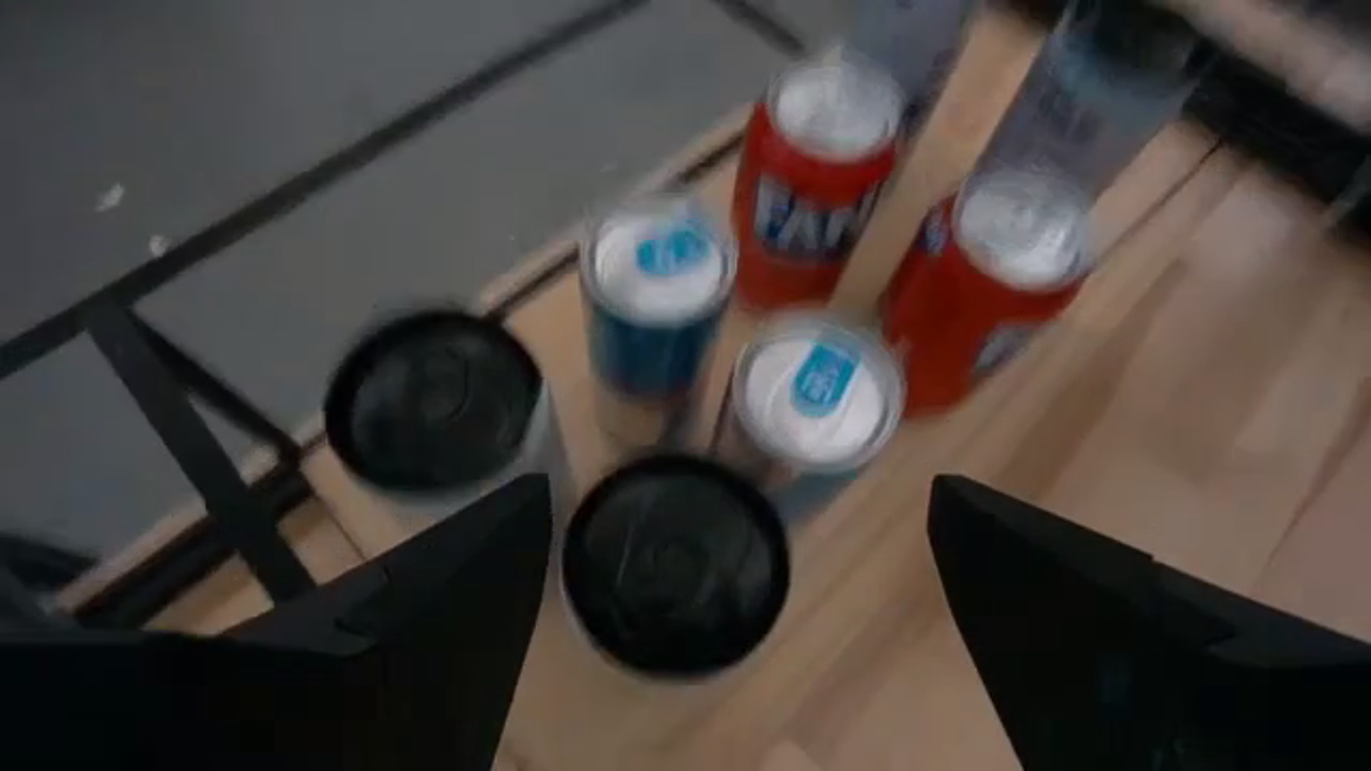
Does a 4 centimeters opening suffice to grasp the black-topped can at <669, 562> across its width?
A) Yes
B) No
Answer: B
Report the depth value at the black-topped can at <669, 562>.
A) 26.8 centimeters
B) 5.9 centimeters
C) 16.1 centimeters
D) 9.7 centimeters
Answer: C
